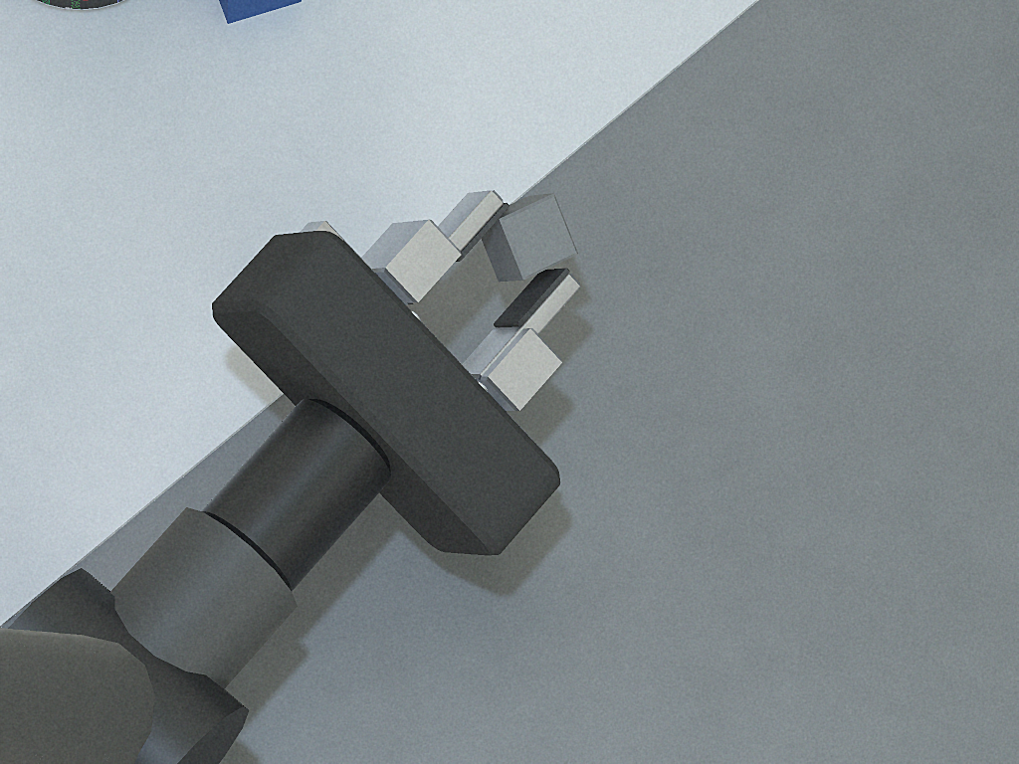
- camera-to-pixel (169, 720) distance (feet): 4.6
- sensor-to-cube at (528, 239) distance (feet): 4.9
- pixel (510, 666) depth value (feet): 5.1
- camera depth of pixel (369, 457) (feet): 4.8
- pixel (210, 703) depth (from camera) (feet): 4.7
